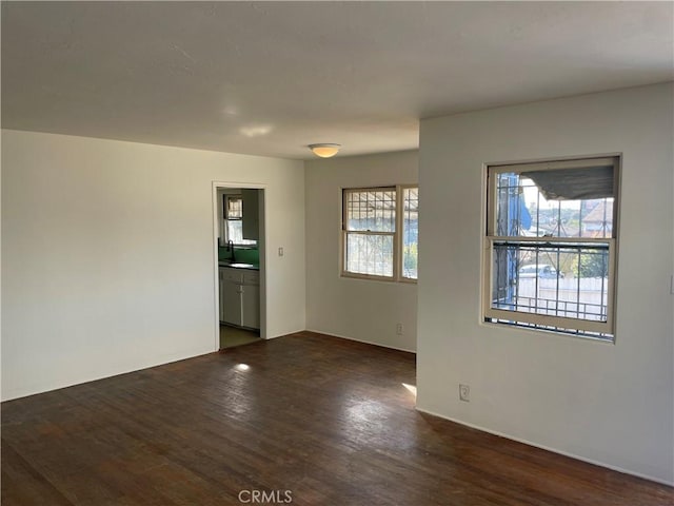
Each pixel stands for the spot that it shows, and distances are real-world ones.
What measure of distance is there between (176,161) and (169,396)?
251 centimetres

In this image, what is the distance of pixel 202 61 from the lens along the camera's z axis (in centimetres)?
235

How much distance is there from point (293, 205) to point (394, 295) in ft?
6.32

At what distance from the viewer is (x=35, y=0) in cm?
169

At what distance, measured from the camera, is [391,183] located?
586 cm

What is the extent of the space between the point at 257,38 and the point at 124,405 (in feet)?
11.2

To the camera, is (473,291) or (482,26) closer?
(482,26)

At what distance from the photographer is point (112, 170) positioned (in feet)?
15.7

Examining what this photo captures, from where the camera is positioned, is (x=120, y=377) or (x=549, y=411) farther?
(x=120, y=377)

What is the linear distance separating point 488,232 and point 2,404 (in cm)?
435

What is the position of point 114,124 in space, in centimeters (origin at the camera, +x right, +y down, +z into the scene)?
(-183, -105, 396)

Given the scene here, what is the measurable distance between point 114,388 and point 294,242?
9.84ft

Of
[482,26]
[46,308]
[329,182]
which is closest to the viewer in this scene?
[482,26]

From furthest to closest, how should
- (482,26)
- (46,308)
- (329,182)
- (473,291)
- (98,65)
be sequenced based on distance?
(329,182)
(46,308)
(473,291)
(98,65)
(482,26)

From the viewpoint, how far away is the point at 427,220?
3887 millimetres

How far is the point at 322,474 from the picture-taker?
3051 millimetres

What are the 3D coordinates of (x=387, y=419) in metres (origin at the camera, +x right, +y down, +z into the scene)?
(0.40, 1.34, 3.88)

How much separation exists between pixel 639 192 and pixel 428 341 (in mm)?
1861

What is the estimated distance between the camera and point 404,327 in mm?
5844

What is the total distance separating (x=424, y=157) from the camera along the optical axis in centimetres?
387

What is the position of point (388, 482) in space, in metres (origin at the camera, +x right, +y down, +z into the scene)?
(0.31, 1.40, 2.95)

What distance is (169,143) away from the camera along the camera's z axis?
504 centimetres

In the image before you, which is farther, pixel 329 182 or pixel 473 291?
pixel 329 182
